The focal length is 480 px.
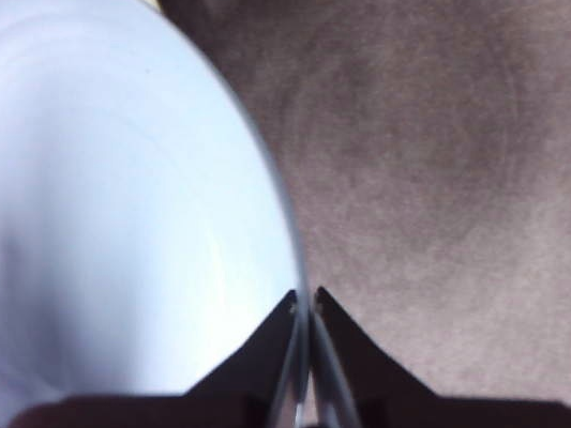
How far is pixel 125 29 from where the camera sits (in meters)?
0.157

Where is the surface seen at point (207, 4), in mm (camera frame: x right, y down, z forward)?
(-46, -123, 285)

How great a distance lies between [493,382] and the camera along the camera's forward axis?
215mm

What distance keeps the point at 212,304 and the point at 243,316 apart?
0.53 inches

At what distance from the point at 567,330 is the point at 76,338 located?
20.0 cm

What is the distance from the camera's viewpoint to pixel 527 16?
195 millimetres

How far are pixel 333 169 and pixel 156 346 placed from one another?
0.123 m

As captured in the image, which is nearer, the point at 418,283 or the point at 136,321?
the point at 136,321

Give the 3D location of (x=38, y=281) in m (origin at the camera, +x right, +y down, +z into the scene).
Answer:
(-0.100, 0.028, 0.202)

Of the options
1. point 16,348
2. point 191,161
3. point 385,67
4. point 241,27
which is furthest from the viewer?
point 241,27

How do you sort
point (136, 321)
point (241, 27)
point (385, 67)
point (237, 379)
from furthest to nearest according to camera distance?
1. point (241, 27)
2. point (385, 67)
3. point (136, 321)
4. point (237, 379)

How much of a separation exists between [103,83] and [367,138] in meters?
0.124

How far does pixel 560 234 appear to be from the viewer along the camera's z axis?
0.195 metres

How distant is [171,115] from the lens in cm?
16.2

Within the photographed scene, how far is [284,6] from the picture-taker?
10.11 inches

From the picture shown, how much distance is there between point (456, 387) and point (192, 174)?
0.158 m

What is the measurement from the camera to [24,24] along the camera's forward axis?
171mm

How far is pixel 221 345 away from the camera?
164 millimetres

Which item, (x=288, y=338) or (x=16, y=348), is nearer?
(x=288, y=338)

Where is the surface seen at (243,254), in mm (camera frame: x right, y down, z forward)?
(-14, 13, 158)

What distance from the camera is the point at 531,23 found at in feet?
0.638

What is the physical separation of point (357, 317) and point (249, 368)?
16.8 cm

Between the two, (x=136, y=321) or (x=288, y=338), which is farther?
(x=136, y=321)
